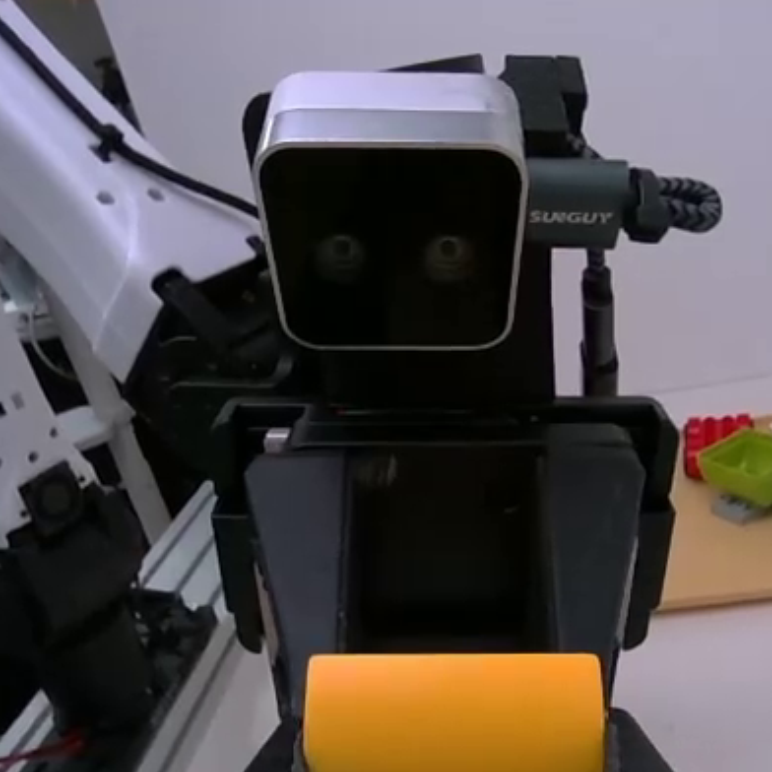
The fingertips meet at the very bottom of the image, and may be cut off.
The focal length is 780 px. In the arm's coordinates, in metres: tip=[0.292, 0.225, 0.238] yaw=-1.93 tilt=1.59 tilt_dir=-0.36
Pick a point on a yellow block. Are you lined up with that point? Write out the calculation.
Yellow block: at (453, 765)
Where the gripper would land if lowered vertically: (459, 756)
Offset right in the picture ≈ 0.002 m
Offset up in the picture ≈ -0.013 m
Picture right, in the arm's axes = (cos(yaw), sin(yaw)) = (cos(-1.93), sin(-1.93)) = (-0.352, -0.936)
Picture up, in the arm's axes = (-sin(yaw), cos(yaw)) = (0.936, -0.352)
Move = offset right * picture right + offset up * picture up = 0.002 * (-0.352, -0.936) + (-0.013) * (0.936, -0.352) = (-0.013, 0.003) m
Target = tip + move = (0.292, 0.225) + (-0.013, 0.003) = (0.279, 0.228) m
Length of the move = sqrt((-0.013)^2 + 0.003^2) = 0.013 m
Lined up (within 0.02 m)? 0.013 < 0.02, so yes
